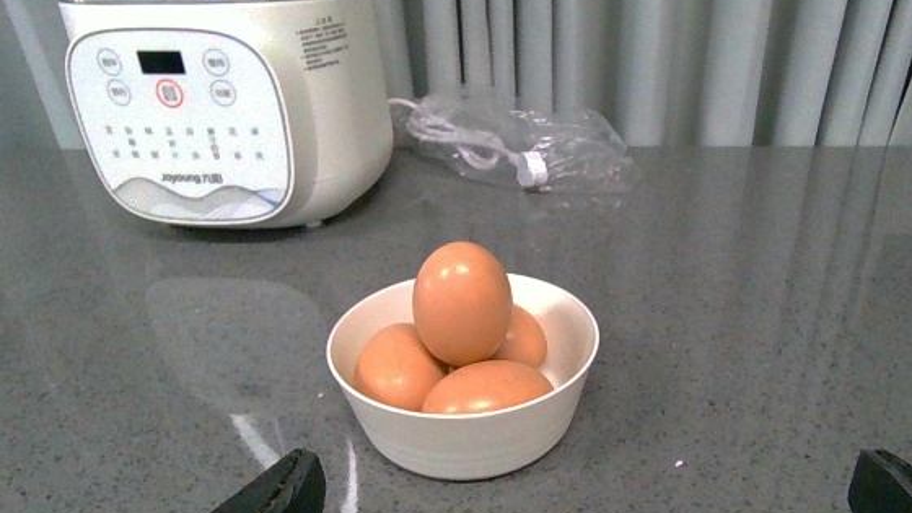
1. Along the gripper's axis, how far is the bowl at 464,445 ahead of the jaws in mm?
117 mm
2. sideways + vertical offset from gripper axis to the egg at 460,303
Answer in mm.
34 mm to the left; 56 mm down
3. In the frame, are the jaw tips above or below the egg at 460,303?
Below
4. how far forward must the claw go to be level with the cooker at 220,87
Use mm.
366 mm
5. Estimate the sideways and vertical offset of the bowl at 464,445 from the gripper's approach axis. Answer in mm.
31 mm to the left; 97 mm down
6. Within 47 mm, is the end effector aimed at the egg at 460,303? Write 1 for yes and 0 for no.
0
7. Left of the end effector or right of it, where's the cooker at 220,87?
Left
